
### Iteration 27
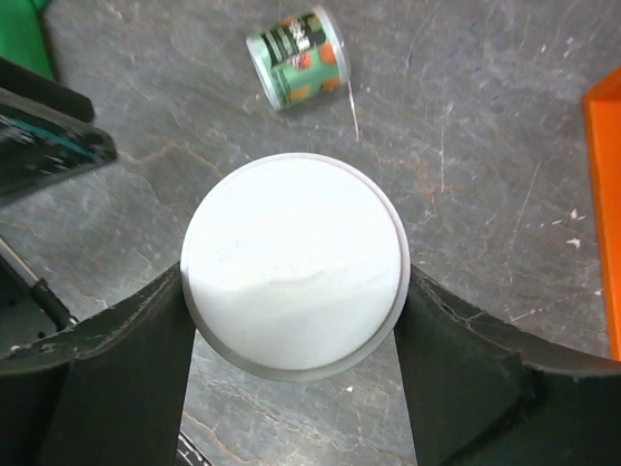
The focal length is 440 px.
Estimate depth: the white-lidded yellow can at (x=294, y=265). The camera is 11.8 cm from the white-lidded yellow can at (x=294, y=265).
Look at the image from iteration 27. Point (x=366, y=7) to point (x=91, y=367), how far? Around 43.1 cm, point to point.

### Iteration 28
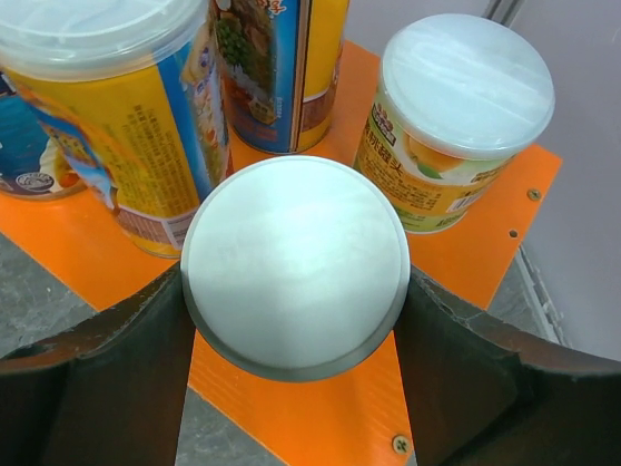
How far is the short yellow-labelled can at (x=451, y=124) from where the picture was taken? About 17.2 cm from the camera.
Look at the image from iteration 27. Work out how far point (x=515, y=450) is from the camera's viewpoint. Depth: 6.7 cm.
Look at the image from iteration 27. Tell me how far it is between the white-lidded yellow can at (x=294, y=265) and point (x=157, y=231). 30.1 cm or so.

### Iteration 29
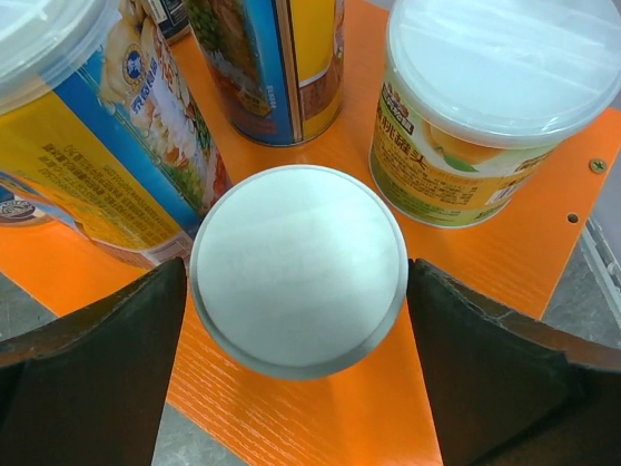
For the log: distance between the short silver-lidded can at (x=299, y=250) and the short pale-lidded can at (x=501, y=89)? Looks like 7.8 cm.
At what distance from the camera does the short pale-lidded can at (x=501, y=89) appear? About 13.1 cm from the camera.
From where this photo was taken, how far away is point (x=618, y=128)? Roughly 22.1 cm from the viewpoint.

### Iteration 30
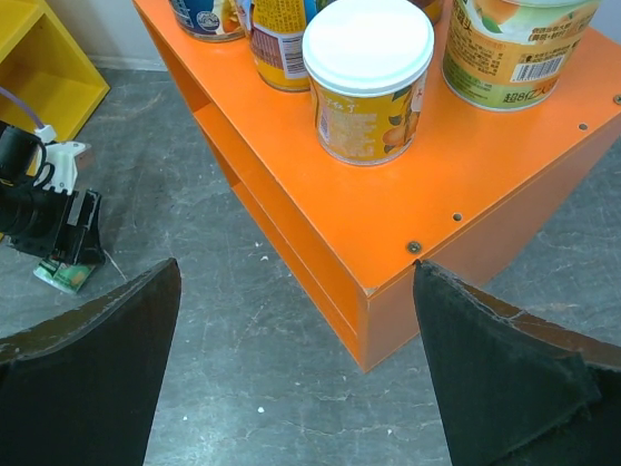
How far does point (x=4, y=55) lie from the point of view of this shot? 60.5 cm from the camera.
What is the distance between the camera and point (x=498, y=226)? Around 30.8 cm.
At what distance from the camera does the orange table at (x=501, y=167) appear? 25.9 cm, roughly.
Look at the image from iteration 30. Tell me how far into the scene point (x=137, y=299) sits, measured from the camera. I'd say 11.0 cm.
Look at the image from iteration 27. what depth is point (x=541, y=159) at That's 39.3 cm.
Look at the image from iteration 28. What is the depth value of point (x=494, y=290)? Point (x=494, y=290) sits about 23.7 cm away.
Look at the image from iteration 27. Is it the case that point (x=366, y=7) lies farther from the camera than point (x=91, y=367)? yes
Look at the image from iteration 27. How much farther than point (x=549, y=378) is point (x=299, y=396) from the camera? Just about 31.0 cm.
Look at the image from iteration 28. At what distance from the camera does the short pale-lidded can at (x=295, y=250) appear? Somewhere near 12.3 cm.
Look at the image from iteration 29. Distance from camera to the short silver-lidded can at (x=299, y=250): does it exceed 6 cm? yes
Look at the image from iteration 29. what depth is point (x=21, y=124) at Roughly 8.4 cm from the viewpoint.
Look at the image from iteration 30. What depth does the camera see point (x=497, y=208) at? It's roughly 26.3 cm from the lens.
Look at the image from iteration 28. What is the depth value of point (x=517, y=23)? Estimated at 61.3 cm.
